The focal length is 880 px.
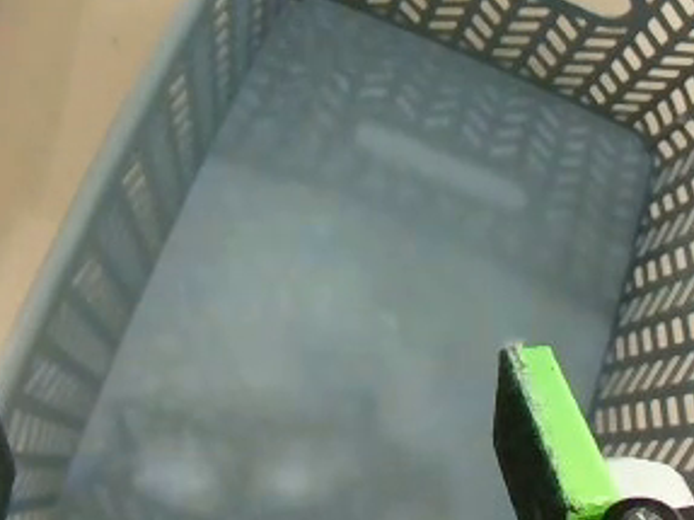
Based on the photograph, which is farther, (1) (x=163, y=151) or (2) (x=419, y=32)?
(2) (x=419, y=32)

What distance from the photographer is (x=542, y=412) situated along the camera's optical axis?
12.0 centimetres

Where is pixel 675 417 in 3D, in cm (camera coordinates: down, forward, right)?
(5.9, 30.0, 11.8)

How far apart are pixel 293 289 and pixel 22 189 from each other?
127mm

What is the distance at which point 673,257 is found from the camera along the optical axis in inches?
13.83

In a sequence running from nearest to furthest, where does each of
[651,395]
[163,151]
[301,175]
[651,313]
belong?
[163,151]
[651,395]
[651,313]
[301,175]

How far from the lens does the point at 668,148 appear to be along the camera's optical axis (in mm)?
395

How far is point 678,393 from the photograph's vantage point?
30.4 centimetres

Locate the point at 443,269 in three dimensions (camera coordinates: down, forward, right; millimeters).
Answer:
(4, 383, 42)

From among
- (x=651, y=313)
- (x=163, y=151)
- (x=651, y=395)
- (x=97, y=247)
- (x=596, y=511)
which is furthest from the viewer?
(x=651, y=313)

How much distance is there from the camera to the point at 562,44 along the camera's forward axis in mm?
374

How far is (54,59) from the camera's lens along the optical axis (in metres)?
0.38

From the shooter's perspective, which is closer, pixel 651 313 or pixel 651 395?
pixel 651 395

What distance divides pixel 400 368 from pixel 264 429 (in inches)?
2.46

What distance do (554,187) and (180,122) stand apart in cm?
18.2

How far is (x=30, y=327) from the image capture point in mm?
234

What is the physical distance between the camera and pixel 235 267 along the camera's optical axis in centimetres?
37.0

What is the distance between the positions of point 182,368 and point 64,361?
0.284ft

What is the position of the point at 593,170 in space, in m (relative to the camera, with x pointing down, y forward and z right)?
(-0.042, 0.404, 0.117)

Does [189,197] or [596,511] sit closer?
[596,511]

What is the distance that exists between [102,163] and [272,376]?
0.462 ft

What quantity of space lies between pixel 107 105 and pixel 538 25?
0.642 feet

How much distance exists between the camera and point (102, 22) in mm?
390
